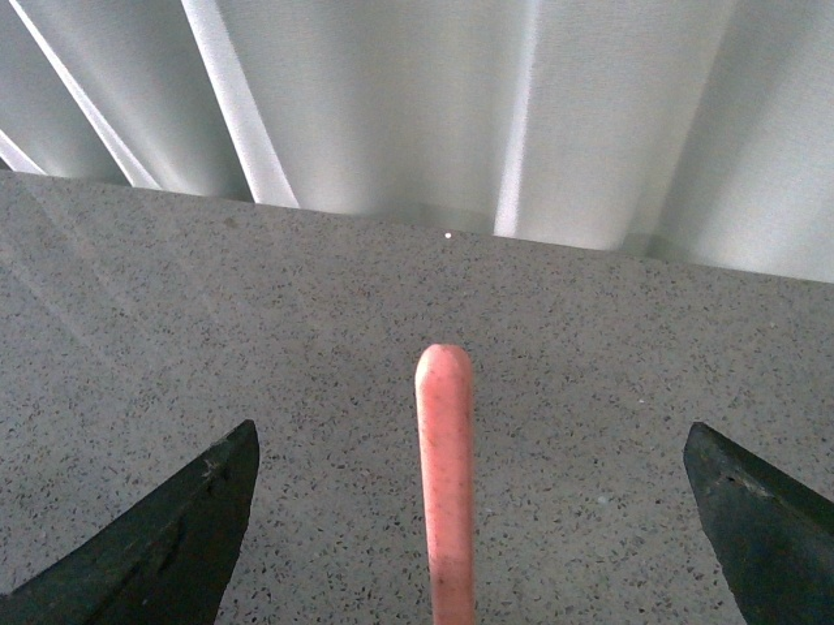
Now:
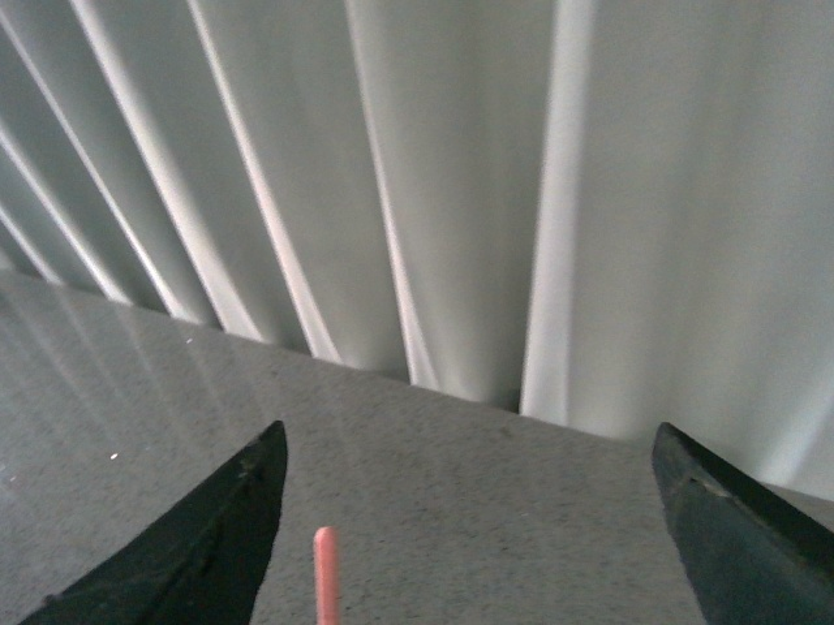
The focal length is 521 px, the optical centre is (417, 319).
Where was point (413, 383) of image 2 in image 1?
[129, 185]
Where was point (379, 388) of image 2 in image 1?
[87, 196]
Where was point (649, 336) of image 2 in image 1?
[339, 68]
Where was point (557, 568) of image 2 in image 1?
[256, 351]
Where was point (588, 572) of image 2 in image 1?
[289, 349]
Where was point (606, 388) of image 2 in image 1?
[317, 151]
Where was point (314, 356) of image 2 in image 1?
[9, 168]
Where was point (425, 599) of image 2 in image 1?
[102, 406]
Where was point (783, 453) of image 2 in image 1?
[503, 203]
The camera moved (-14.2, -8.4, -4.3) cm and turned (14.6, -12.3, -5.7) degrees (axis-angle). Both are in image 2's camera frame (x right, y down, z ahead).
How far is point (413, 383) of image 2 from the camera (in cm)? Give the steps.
Match in image 1: (129, 185)
Lens distortion: small
Corrected for the turn = (129, 185) rotated by (-14.6, 12.3, 5.7) degrees = (275, 307)
Parallax in x = 275 - 413 = -138 px
Pixels from centre = 275 - 417 = -142 px
Depth = (focal length * move right - pixels from centre * move ahead) / parallax = (521 * (-14.2) - (-142) * (-4.3)) / (-138) = (-7398.2 - 610.6) / (-138) = -8008.8 / (-138) = 58.0 cm
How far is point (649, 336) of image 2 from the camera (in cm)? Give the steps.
Match in image 1: (339, 68)
Lens distortion: small
Corrected for the turn = (339, 68) rotated by (-14.6, 12.3, 5.7) degrees = (470, 217)
Parallax in x = 470 - 649 = -179 px
Pixels from centre = 470 - 417 = 53 px
Depth = (focal length * move right - pixels from centre * move ahead) / parallax = (521 * (-14.2) - 53 * (-4.3)) / (-179) = (-7398.2 - (-227.9)) / (-179) = -7170.3 / (-179) = 40.1 cm
